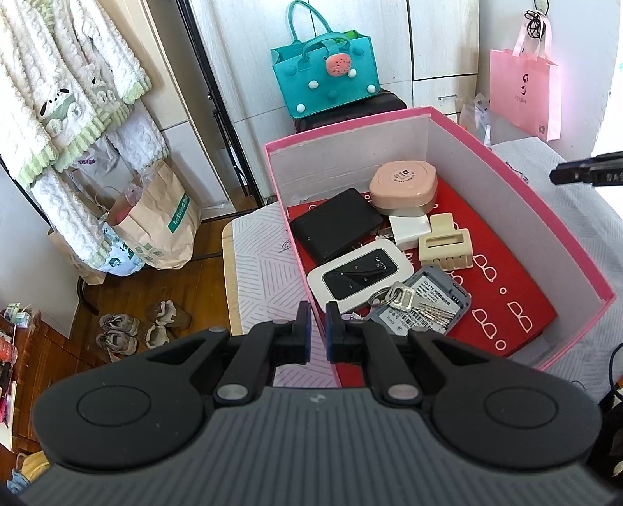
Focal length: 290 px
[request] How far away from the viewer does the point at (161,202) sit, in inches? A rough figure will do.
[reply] 36
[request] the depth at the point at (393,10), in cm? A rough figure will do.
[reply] 75
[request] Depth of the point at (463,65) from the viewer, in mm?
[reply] 955
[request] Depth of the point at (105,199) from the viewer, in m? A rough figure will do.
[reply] 1.13
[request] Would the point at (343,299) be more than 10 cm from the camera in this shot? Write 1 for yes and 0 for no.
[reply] 1
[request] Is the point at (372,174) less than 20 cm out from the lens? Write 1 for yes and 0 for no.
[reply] 0
